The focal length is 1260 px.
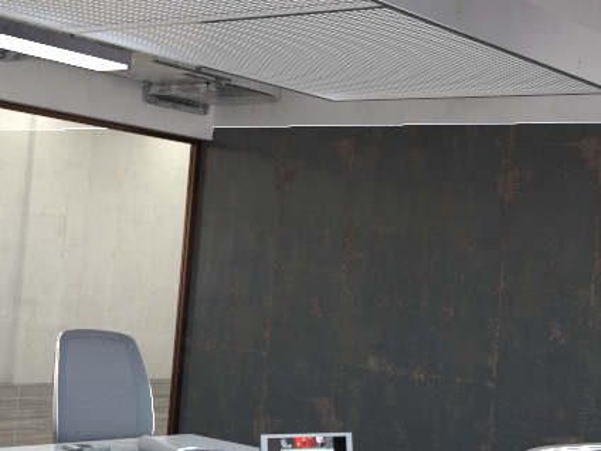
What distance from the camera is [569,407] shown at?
25.3 feet

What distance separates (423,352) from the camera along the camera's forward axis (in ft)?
27.4

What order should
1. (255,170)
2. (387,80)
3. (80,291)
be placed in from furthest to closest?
(255,170), (80,291), (387,80)

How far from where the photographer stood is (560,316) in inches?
307

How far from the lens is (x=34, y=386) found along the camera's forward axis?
330 inches

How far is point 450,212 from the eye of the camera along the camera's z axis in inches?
327

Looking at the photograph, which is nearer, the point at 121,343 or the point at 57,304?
the point at 121,343

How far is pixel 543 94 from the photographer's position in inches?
205

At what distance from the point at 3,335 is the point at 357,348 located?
2.39 m

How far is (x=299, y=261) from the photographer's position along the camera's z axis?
8988 mm

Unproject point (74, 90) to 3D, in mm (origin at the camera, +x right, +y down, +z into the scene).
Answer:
(-1529, -916, 8399)

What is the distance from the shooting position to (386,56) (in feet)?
15.3

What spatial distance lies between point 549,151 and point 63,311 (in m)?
3.40

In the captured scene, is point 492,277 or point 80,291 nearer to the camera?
point 492,277

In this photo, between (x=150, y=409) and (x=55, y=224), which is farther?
(x=55, y=224)

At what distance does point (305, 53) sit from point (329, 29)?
0.50m

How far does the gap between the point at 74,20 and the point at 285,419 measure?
200 inches

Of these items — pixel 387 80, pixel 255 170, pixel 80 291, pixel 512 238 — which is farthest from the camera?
pixel 255 170

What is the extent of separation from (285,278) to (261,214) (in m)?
0.52

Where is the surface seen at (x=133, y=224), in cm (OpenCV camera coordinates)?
(-121, 0, 909)

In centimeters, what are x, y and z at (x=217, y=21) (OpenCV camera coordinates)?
(-27, -67, 412)

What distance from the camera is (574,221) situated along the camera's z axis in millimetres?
7795

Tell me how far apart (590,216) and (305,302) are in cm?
217
